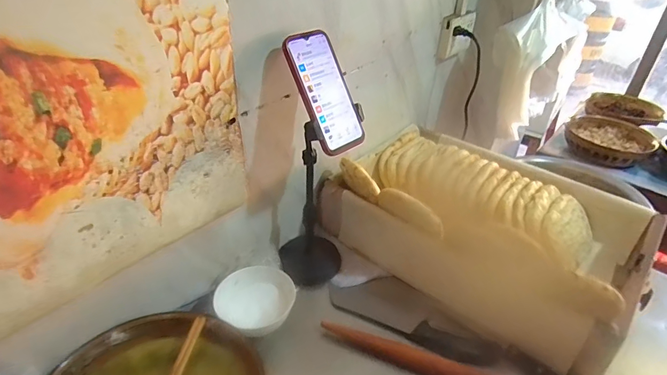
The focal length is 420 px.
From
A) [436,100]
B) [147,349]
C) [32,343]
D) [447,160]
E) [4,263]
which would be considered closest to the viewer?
[4,263]

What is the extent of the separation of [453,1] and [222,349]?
818 mm

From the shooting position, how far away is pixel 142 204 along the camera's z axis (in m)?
0.505

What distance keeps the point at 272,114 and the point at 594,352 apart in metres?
0.541

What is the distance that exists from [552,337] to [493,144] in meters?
0.622

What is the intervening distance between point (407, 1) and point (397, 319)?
572 millimetres

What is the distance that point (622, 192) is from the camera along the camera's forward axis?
109.1 cm

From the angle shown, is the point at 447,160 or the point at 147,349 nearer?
the point at 147,349

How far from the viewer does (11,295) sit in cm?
41.7

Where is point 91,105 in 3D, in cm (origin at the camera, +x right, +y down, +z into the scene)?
(-23.2, -7.9, 40.2)

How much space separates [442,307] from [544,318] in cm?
15.1

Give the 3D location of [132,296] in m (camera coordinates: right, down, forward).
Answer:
(-0.288, 0.157, 0.601)

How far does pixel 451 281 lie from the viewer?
0.661m

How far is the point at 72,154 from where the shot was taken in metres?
0.407

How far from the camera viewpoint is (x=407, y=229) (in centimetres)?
68.4

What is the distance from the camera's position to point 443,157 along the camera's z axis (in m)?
0.844

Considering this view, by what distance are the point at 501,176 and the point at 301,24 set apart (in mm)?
476

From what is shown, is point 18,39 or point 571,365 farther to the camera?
point 571,365

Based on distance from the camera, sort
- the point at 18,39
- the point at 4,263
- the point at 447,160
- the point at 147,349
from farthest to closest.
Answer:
1. the point at 447,160
2. the point at 147,349
3. the point at 4,263
4. the point at 18,39

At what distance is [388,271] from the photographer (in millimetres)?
744

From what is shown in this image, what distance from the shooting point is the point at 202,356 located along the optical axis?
0.535m

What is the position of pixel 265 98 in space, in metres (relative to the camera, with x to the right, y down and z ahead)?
(-0.097, -0.128, 0.601)

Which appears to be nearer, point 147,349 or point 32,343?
point 32,343
